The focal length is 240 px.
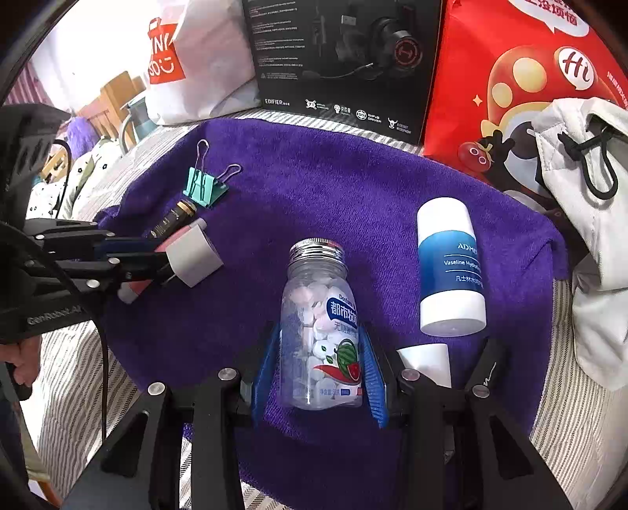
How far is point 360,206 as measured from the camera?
16.8 centimetres

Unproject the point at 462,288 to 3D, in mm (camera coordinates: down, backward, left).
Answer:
(10, -98, -67)

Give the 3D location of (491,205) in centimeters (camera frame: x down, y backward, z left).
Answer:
(-4.2, -13.1, -11.8)

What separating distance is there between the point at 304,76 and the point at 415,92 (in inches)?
4.76

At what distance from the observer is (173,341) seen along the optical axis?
0.129 metres

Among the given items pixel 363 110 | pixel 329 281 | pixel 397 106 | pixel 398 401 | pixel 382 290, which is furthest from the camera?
pixel 363 110

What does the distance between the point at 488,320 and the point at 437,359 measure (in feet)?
0.195

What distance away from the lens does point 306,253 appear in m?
0.119

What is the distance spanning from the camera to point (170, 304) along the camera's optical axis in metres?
0.142

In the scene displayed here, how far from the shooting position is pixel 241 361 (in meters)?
0.083

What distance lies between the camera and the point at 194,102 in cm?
23.7

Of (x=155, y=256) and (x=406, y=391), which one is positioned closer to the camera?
(x=406, y=391)

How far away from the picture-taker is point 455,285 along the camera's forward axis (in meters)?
0.100

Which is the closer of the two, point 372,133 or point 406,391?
point 406,391

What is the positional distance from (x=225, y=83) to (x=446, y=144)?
0.890 feet

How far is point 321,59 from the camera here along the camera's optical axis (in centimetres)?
17.7

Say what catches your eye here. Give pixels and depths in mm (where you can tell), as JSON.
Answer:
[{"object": "blue-and-white tube", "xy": [451, 271], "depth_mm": 104}, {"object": "clear candy bottle", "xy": [320, 326]}]
